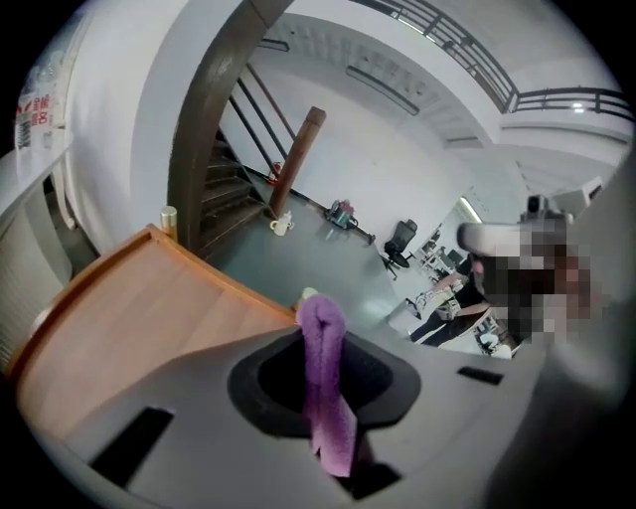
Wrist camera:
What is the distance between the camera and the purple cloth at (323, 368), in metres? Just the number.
0.080

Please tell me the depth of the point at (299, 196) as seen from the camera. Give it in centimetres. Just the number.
271.1

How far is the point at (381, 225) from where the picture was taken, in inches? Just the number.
114.6

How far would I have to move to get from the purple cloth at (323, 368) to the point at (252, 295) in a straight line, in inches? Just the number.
5.2

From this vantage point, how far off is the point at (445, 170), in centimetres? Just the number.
220.1

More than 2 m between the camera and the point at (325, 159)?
Yes.

